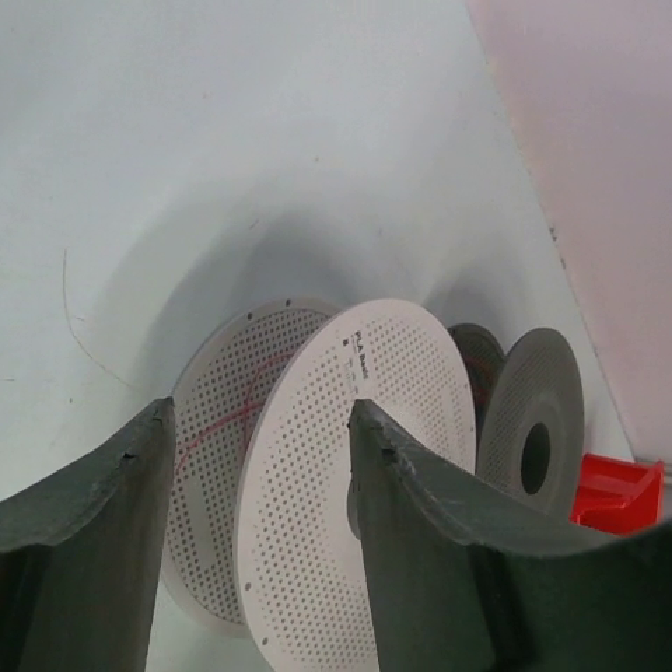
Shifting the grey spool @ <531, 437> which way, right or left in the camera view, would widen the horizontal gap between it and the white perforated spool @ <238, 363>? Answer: right
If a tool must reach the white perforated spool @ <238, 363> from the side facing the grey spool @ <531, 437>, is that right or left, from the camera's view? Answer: right
